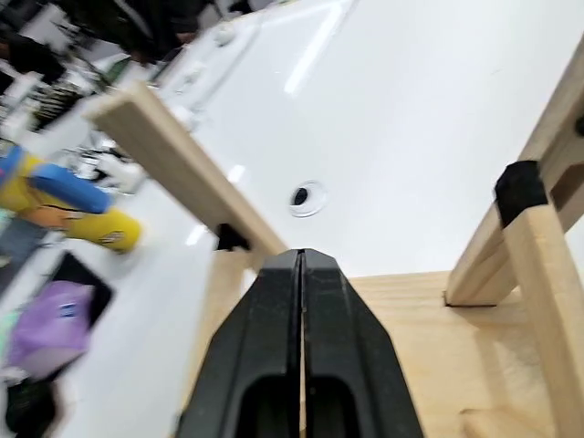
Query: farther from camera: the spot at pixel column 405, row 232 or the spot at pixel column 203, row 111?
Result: The spot at pixel column 203, row 111.
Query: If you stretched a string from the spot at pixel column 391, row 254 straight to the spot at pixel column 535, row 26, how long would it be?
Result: 35.1 centimetres.
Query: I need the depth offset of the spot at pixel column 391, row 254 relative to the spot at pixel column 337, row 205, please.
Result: -7.0 centimetres.
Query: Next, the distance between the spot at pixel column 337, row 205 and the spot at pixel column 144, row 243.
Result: 40.6 centimetres.
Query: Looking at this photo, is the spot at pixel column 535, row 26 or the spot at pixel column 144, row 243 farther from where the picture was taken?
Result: The spot at pixel column 144, row 243.
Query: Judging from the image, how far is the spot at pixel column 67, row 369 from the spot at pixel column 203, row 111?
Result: 61.4 centimetres.
